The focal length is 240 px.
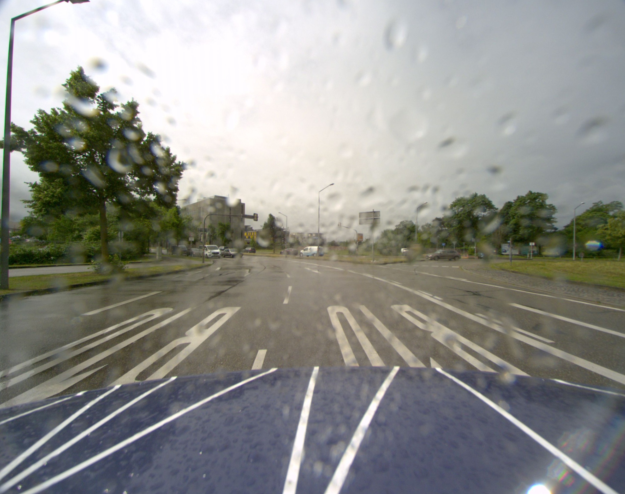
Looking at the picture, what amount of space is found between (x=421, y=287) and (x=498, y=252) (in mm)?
64974

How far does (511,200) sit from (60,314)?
82225 millimetres

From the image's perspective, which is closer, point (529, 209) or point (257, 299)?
point (257, 299)

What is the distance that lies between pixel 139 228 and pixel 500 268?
3618 cm

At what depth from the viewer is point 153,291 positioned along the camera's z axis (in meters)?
9.06

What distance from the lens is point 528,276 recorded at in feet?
37.8

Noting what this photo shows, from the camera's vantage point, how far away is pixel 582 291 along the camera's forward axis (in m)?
8.32

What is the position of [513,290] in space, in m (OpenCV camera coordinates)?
(7.72, 1.66, 8.95)

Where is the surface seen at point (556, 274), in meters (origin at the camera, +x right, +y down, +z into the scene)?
(12.95, 1.45, 12.35)

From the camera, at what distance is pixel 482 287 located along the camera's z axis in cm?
897

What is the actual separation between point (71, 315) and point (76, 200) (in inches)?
327

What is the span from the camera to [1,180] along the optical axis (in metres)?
8.30

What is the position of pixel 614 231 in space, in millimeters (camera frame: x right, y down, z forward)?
(52282, -2625, 40198)

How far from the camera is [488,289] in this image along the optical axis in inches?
359

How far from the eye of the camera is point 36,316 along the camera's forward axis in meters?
5.92

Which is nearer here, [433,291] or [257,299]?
[257,299]

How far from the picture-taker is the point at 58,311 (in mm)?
6509

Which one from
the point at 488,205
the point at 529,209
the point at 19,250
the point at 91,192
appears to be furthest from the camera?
the point at 488,205

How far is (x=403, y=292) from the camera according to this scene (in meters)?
8.43

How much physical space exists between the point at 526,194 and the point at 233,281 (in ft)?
253

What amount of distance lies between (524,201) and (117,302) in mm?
75018

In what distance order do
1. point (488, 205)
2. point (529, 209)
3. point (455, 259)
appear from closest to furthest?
point (455, 259) → point (529, 209) → point (488, 205)
